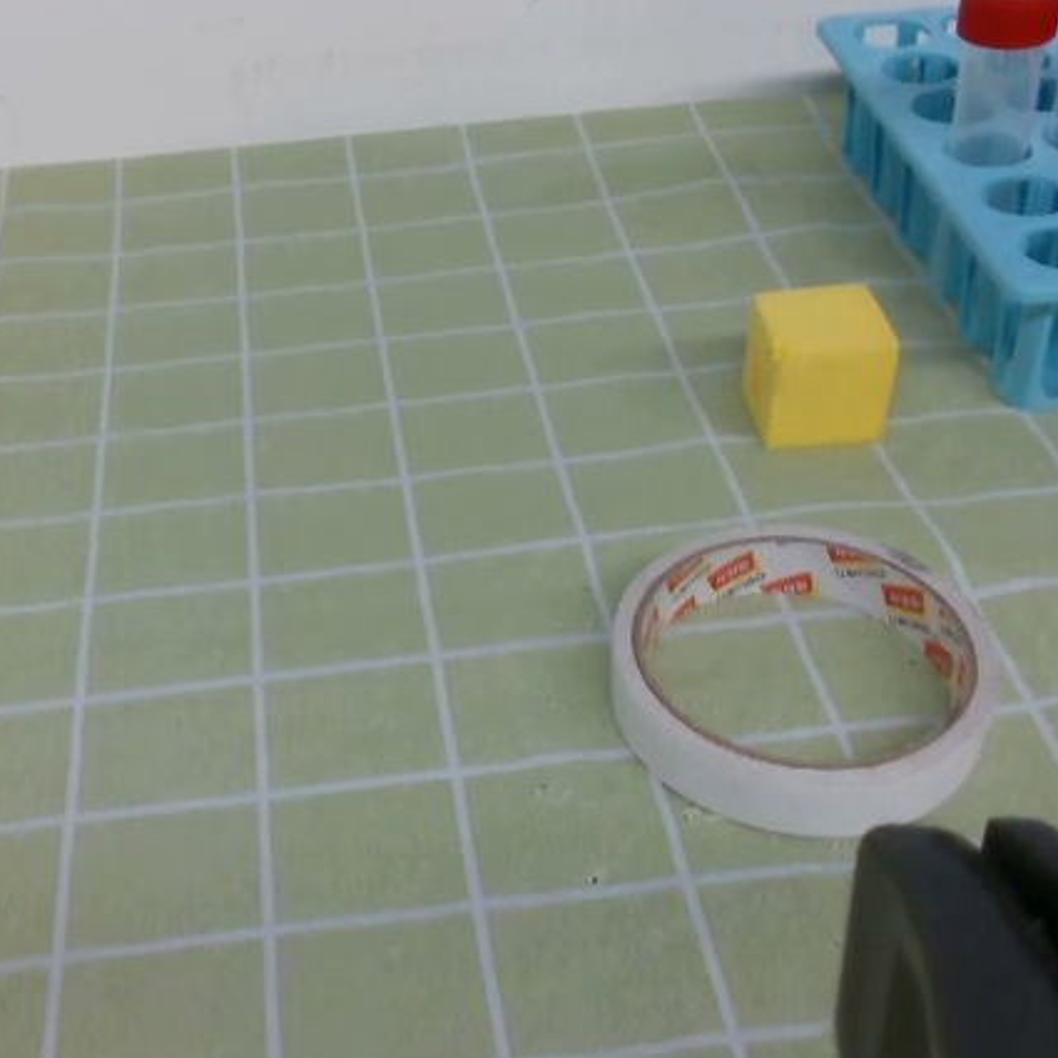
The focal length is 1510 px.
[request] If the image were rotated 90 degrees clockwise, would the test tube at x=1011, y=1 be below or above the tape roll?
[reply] Below.
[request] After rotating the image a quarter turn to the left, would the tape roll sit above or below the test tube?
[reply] Below.
